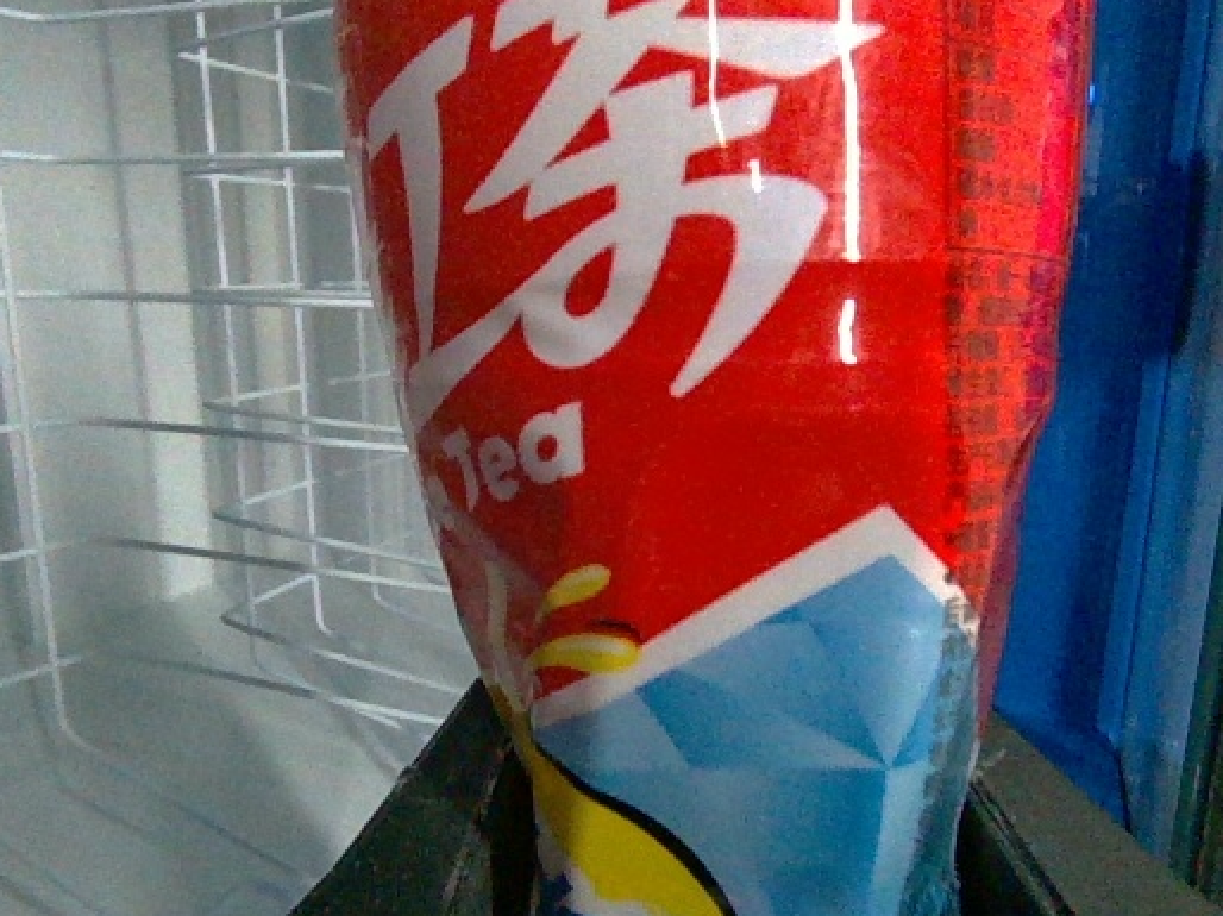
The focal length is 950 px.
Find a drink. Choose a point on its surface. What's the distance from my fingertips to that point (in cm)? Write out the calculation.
Where the fingertips would meet: at (703, 667), depth ≈ 10.0 cm
Drink: at (715, 146), depth ≈ 6.1 cm
Forward = object depth − fingertip depth = 6.1 − 10.0 = -3.9 cm
Right of the fingertips ≈ -0.2 cm
Down from the fingertips ≈ -4.2 cm
Straight-line distance = √(forward² + right² + down²) = √((-3.9)² + (-0.2)² + (-4.2)²) = 5.7 cm
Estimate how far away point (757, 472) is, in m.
0.062
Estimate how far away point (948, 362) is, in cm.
6.3
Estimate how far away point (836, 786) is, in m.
0.064
